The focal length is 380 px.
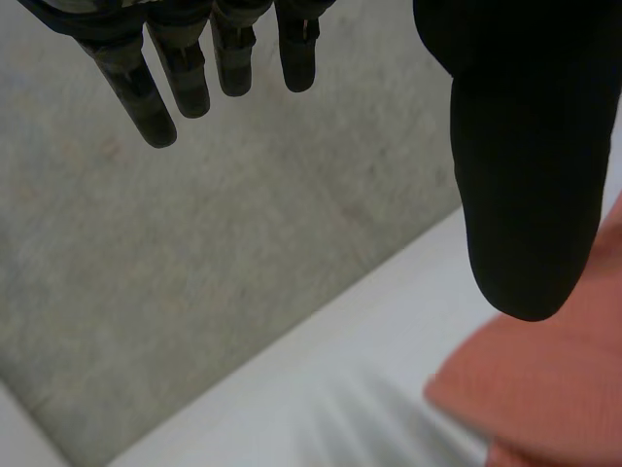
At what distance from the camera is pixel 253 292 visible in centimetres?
64.0

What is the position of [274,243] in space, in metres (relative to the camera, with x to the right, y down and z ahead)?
(-0.063, 0.012, 0.649)

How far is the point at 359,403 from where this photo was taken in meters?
0.340

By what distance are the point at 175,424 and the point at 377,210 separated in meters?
0.476

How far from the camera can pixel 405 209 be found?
69.8 cm

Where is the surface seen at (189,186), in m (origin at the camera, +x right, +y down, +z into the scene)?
(-0.200, -0.082, 0.621)

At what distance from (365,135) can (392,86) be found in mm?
107

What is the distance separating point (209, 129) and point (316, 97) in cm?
19.3

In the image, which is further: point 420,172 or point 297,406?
point 420,172

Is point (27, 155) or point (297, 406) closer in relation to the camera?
point (297, 406)

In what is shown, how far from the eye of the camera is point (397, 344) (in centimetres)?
38.9

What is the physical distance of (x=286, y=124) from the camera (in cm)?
65.5

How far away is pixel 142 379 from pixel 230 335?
15.3cm

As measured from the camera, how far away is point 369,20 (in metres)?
0.688

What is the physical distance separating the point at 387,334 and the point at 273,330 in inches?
10.73

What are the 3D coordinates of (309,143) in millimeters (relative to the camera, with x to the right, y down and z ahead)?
(-4, -162, 663)

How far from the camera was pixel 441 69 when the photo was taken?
2.352 feet

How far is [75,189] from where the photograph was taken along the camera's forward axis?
1.925 ft

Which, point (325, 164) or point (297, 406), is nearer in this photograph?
point (297, 406)

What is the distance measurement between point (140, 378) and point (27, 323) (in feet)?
0.612

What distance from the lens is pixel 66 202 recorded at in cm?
58.4
